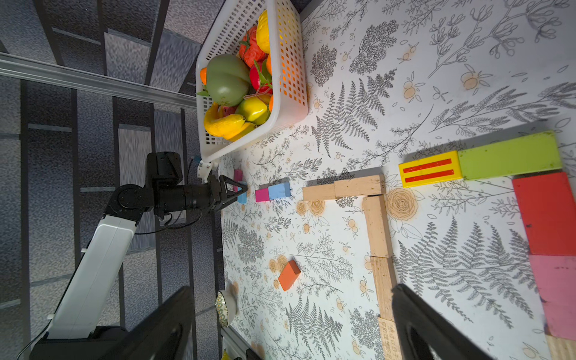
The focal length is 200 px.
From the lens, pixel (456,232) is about 218 mm away.
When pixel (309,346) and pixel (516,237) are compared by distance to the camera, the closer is pixel (516,237).
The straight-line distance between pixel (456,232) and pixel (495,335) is 95 mm.
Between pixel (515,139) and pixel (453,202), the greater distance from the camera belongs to pixel (453,202).
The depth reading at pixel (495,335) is 198 mm.
